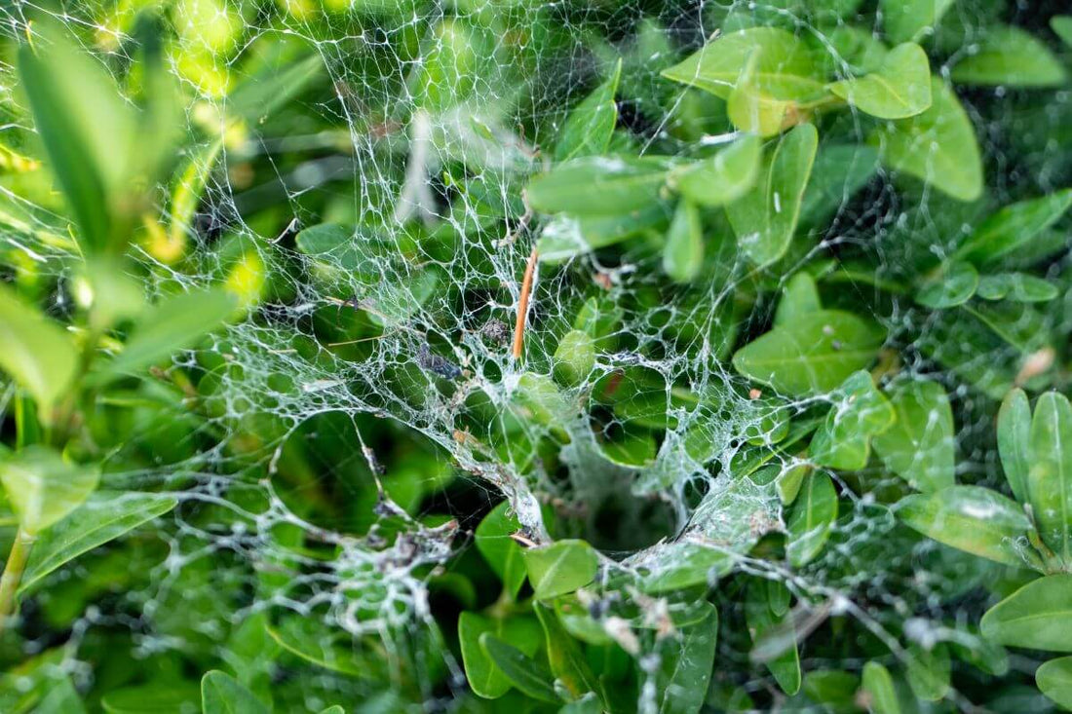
Question: Not the length, the width: how wide is the green leaf near [81, 131], in cm? Leave out the unit.
Answer: 1.0

Question: How far from the camera would you say the orange stick near [523, 305] is, in cm? Leave out the unit.
Answer: 16.3

Question: How long is the green leaf near [81, 131] physically, in cm? Leave out the unit.
Answer: 2.6

Question: Could you tell me how long the light green leaf near [770, 72] is in the real world, in cm? Leave out the unit.
Answer: 2.2

Question: What's the straight distance from the light green leaf near [770, 72] over to the glossy leaf near [93, 530], in cm? Leave out the unit.
Answer: 11.7

Question: What would the glossy leaf near [93, 530] measure tip to tip, in cm? Leave out the unit.
Answer: 2.4

